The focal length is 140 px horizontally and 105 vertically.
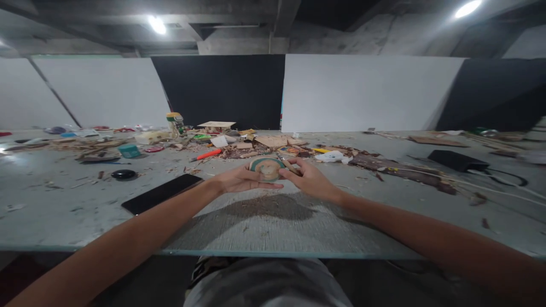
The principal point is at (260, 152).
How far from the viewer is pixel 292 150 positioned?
59.2cm

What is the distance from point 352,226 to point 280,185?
0.539 ft

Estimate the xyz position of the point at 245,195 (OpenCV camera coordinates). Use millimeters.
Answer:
(-37, 142, 336)

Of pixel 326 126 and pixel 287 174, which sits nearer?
pixel 287 174

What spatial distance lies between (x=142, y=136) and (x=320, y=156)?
92.8cm

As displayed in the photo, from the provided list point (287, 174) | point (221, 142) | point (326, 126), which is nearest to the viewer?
point (287, 174)

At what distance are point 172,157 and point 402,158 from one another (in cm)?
94.7

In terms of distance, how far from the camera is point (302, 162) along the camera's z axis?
0.288m

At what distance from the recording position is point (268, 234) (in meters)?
0.236

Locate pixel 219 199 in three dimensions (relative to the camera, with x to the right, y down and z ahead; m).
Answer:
(-0.098, 0.149, 0.324)

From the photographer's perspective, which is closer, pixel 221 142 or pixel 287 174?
pixel 287 174

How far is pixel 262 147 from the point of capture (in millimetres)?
658

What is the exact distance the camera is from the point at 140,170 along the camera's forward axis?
1.527 feet

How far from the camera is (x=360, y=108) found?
38.44 inches

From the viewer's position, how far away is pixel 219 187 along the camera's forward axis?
26.7cm

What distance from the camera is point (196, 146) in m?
0.697

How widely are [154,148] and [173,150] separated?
0.107 m

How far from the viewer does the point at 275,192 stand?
34.7 cm

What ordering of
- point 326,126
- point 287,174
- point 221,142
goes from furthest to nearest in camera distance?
point 326,126
point 221,142
point 287,174

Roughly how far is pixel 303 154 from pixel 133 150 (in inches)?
28.35

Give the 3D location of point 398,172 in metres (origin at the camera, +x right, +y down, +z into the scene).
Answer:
(0.441, 0.084, 0.431)

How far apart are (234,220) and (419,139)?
115.2 cm
